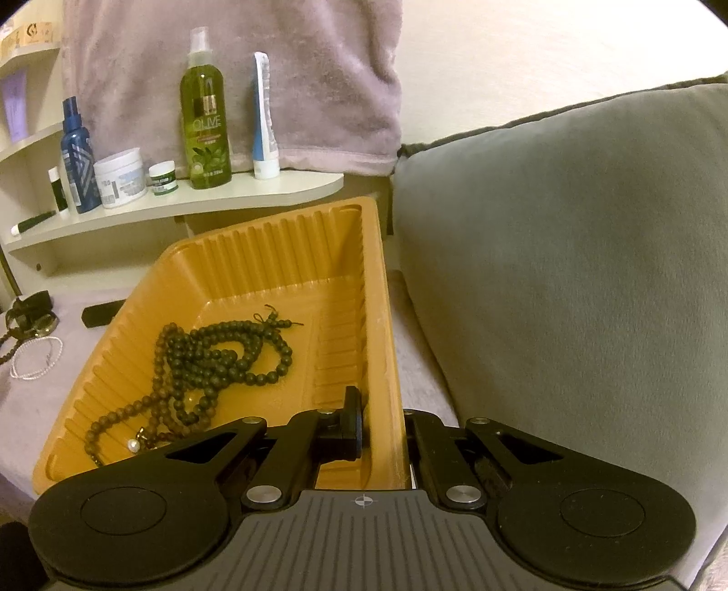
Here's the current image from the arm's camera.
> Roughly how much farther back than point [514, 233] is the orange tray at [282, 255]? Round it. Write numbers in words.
five inches
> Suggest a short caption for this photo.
Gripper at a bin of beads
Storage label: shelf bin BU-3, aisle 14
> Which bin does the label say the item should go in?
It should go in bin BU-3.
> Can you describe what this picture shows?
A black gripper is at a yellow-orange ribbed container holding dark beaded strands, with a grey cushion on the right and a shelf of toiletries behind.
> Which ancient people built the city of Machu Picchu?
The Inca
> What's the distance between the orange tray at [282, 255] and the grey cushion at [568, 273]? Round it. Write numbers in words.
nine inches
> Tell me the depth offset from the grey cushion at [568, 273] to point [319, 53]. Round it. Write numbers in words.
five inches
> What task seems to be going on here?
Handling a container of beads
